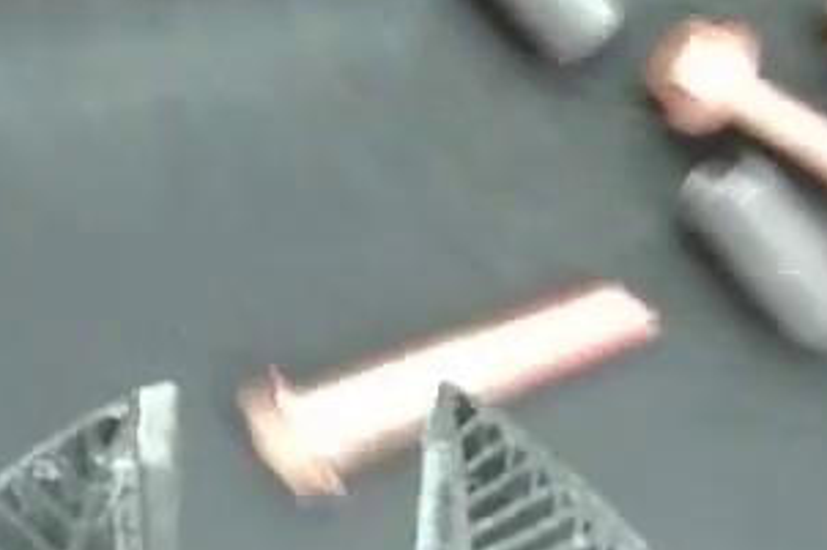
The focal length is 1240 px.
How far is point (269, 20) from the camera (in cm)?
21.1
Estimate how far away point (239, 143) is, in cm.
21.6
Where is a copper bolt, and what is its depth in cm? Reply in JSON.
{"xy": [316, 433], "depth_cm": 23.0}
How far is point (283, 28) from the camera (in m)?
0.211
